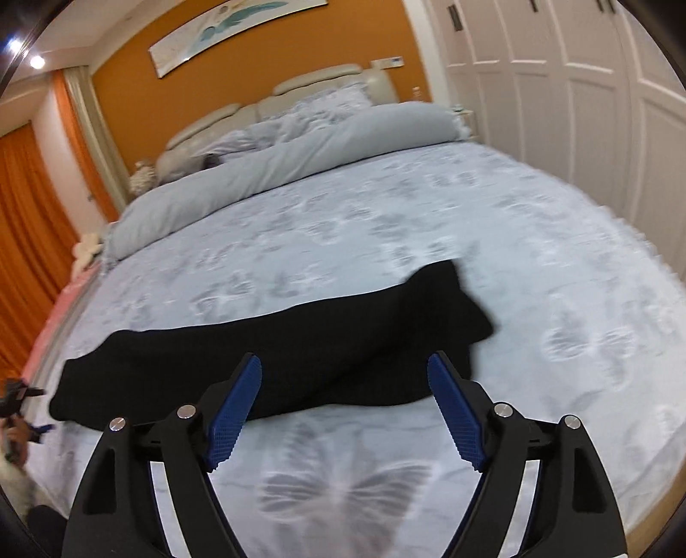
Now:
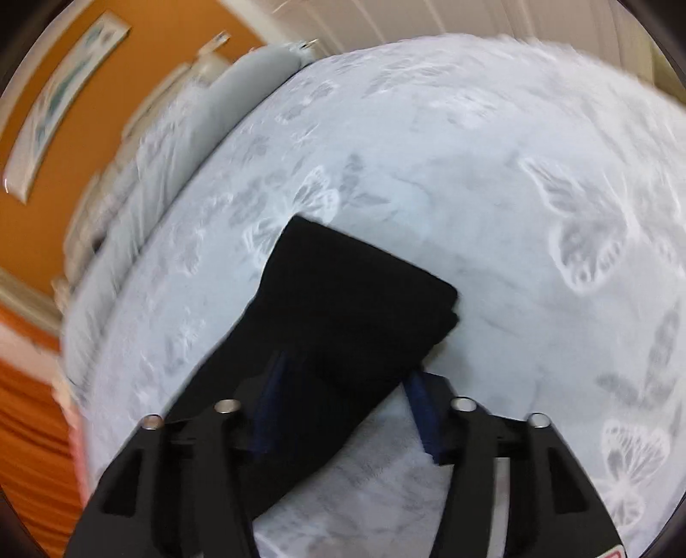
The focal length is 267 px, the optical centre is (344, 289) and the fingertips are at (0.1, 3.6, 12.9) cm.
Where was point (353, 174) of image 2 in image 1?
[472, 254]
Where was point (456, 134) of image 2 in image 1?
[531, 264]
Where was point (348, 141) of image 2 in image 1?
[475, 232]
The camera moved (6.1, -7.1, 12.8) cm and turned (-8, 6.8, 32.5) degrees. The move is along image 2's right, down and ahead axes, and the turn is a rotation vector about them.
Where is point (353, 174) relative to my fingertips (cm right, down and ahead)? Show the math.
Same point in image 1: (472, 254)
Lens distortion: too large to triangulate
Estimated depth ≈ 20.4 cm
Right of the camera ≈ 0.7 cm
Down from the camera ≈ -9.3 cm
From the fingertips = (right, down, depth) − fingertips = (0.7, -9.3, 20.4) − (0.1, 3.6, 12.9) = (0.6, -12.9, 7.5) cm
Between the fingers? no
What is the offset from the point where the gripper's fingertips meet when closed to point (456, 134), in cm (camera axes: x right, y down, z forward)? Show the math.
Same point in image 1: (531, 264)
Lens distortion: too large to triangulate
Estimated depth ≈ 16.3 cm
Right of the camera ≈ 8.4 cm
Down from the camera ≈ -11.5 cm
From the fingertips = (right, down, depth) − fingertips = (8.4, -11.5, 16.3) − (0.1, 3.6, 12.9) = (8.3, -15.1, 3.4) cm
Between the fingers? no
